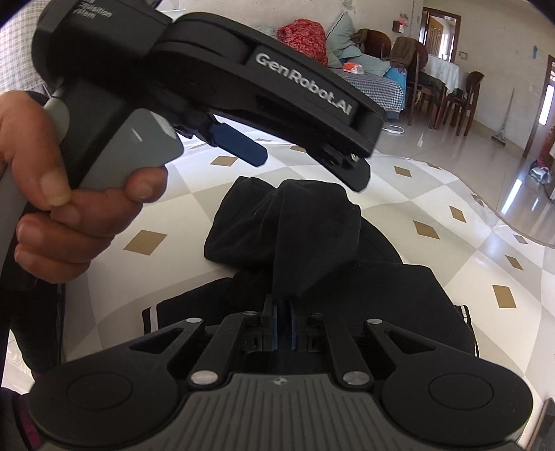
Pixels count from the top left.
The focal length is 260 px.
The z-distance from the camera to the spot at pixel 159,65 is 6.7 cm.
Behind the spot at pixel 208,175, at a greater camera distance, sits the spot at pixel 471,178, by 92.5 cm.
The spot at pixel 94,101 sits 7.6 cm from the camera.
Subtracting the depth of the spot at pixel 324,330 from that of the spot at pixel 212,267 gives 20.2 cm.
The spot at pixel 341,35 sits 170.5 cm from the camera.
